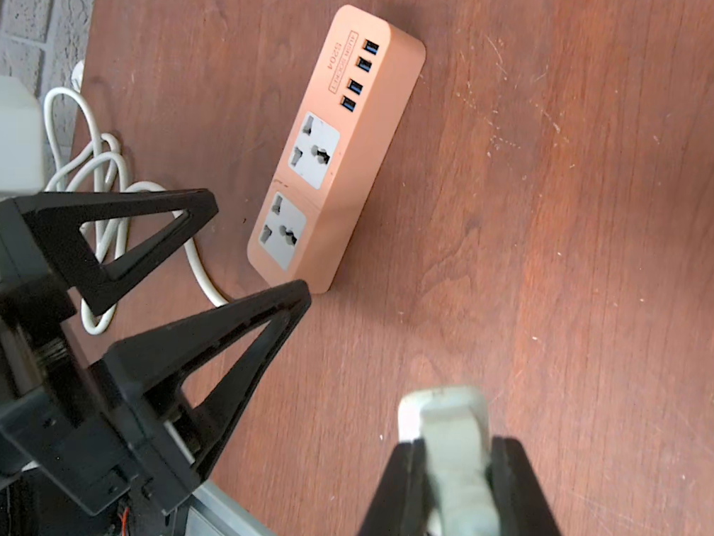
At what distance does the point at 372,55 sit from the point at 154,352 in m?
0.164

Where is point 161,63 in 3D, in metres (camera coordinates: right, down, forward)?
(-0.177, -0.181, 0.480)

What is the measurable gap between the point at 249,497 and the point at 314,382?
10.0 centimetres

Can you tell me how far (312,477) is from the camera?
0.327m

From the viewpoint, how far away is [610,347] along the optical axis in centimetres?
19.2

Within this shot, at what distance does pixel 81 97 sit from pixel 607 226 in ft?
1.806

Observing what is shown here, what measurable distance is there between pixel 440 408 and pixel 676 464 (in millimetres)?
144

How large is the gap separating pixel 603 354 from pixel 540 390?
3.5 centimetres

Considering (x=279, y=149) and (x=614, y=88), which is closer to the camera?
(x=614, y=88)

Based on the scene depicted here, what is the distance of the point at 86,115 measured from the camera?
1.783ft

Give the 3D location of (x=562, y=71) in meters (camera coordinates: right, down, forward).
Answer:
(0.098, -0.087, 0.204)

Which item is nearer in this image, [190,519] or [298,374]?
[298,374]

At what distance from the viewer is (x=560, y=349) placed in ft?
0.685

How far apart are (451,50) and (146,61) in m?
0.361

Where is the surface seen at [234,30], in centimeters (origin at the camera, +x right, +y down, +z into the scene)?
(-9.6, -18.1, 40.1)

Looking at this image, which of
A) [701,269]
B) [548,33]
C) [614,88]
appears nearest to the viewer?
[701,269]

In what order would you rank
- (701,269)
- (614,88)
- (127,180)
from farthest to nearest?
(127,180) > (614,88) > (701,269)

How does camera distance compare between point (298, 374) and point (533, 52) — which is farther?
point (298, 374)

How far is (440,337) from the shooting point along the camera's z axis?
257 mm

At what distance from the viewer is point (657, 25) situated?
0.171 meters

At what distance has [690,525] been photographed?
17.3cm

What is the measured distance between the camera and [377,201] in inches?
11.41

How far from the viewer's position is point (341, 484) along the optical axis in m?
0.308
